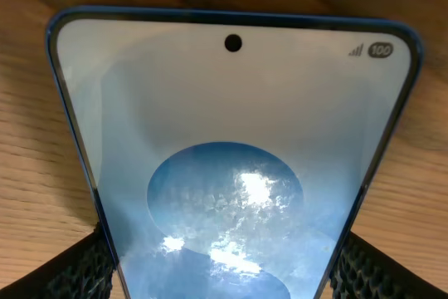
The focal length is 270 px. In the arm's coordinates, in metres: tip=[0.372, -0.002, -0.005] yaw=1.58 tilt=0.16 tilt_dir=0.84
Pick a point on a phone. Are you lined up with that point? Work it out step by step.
Phone: at (233, 107)
Spot straight below the gripper: (222, 245)
Gap right in the picture ≈ 0.002 m
Gap up in the picture ≈ 0.055 m
Picture right, in the arm's axes = (cos(yaw), sin(yaw)) = (cos(1.58), sin(1.58)) = (-0.009, 1.000)
Picture up, in the arm's axes = (-sin(yaw), cos(yaw)) = (-1.000, -0.009)
Move = gap right × picture right + gap up × picture up = 0.002 × (-0.009, 1.000) + 0.055 × (-1.000, -0.009) = (-0.055, 0.002) m
Goal = tip + move = (0.372, -0.002) + (-0.055, 0.002) = (0.317, 0.000) m
Length of the move = √((-0.055)² + 0.002²) = 0.055 m
Lined up (within 0.02 m)? 0.055 ≥ 0.02, so no
